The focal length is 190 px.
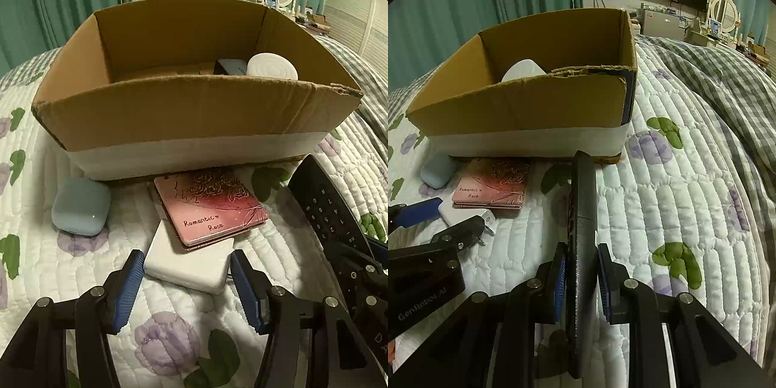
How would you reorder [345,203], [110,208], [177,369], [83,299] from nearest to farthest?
[83,299]
[177,369]
[345,203]
[110,208]

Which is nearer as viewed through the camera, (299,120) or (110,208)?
(299,120)

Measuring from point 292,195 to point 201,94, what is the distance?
0.13 metres

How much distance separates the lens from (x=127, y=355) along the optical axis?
8.6cm

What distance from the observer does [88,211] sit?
13.4cm

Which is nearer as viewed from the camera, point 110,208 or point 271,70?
point 271,70

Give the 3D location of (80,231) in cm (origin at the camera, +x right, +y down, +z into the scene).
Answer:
(-8.8, 2.8, 12.9)

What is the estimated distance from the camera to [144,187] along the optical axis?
0.16 meters

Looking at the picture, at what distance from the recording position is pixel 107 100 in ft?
0.24

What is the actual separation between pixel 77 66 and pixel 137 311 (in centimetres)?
19.2

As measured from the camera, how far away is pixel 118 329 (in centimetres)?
6.1

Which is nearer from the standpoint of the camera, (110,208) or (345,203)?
(345,203)

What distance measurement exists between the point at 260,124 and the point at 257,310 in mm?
102

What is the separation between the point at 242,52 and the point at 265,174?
7.75 inches

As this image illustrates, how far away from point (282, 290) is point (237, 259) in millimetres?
36

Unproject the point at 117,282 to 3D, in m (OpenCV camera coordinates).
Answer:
(-0.036, 0.042, 0.080)

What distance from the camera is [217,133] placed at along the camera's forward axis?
0.11 m

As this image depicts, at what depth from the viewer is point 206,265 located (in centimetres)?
11.3

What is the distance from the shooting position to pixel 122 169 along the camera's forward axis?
0.431 ft

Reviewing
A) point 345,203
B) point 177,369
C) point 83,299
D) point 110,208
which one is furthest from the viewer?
point 110,208

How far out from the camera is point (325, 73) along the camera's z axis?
12.0 centimetres

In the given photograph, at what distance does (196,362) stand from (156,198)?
128mm

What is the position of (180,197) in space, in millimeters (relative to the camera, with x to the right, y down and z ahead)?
(-10, 3, 137)
